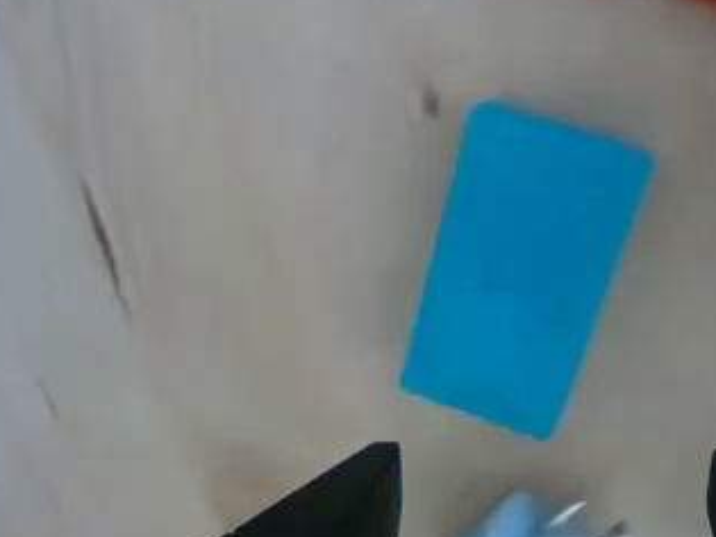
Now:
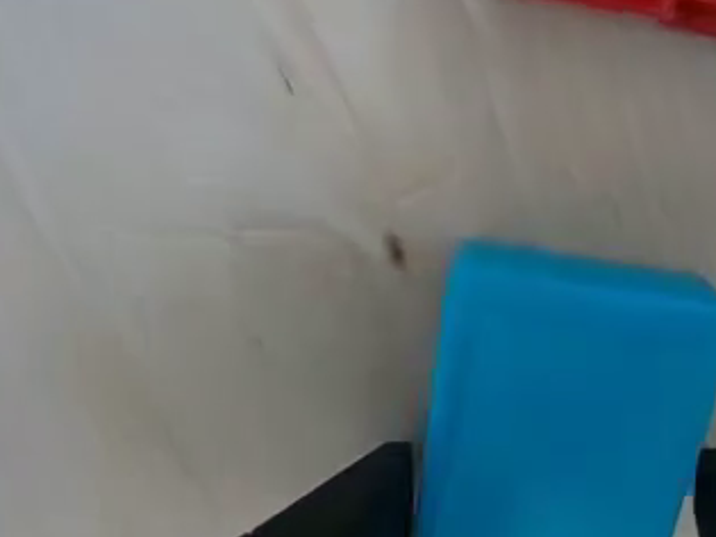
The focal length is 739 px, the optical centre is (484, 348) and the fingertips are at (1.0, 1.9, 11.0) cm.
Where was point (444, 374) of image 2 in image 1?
[458, 181]
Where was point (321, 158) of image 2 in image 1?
[393, 34]
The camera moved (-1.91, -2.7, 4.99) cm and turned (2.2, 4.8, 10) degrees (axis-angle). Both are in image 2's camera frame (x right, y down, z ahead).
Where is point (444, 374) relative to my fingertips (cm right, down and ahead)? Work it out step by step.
In image 1: (458, 181)
Lens distortion: small
With the camera's turn undone = (458, 181) rotated by (-2.2, -4.8, -10) degrees = (370, 222)
Shift in y = 222 − 374 = -152 px
Pixels from centre = 222 − 348 = -126 px
Depth = (focal length × move down − pixels from centre × move ahead) ÷ shift = (739 × (-2.7) − (-126) × 4.99) ÷ (-152) = (-1995.3 − (-628.74)) ÷ (-152) = -1366.56 ÷ (-152) = 9.0 cm
Right of the camera = (x − centre x) × depth ÷ focal length = (444 − 484) × 9.0 ÷ 739 = -0.5 cm
Down from the camera = (y − centre y) × depth ÷ focal length = (374 − 348) × 9.0 ÷ 739 = 0.3 cm
From the fingertips = (right, down, depth) − fingertips = (-0.5, 0.3, 9.0) − (1.0, 1.9, 11.0) = (-1.5, -1.6, -2.0) cm
Between the fingers? no
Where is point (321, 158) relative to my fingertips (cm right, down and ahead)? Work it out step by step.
In image 1: (393, 34)
Lens distortion: small
With the camera's turn undone = (393, 34) rotated by (-2.2, -4.8, -10) degrees = (280, 88)
Shift in y = 88 − 158 = -70 px
Pixels from centre = 88 − 348 = -260 px
Depth = (focal length × move down − pixels from centre × move ahead) ÷ shift = (739 × (-2.7) − (-260) × 4.99) ÷ (-70) = (-1995.3 − (-1297.4)) ÷ (-70) = -697.9 ÷ (-70) = 10.0 cm
Right of the camera = (x − centre x) × depth ÷ focal length = (321 − 484) × 10.0 ÷ 739 = -2.2 cm
Down from the camera = (y − centre y) × depth ÷ focal length = (158 − 348) × 10.0 ÷ 739 = -2.6 cm
From the fingertips = (right, down, depth) − fingertips = (-2.2, -2.6, 10.0) − (1.0, 1.9, 11.0) = (-3.2, -4.5, -1.0) cm
Between the fingers? no
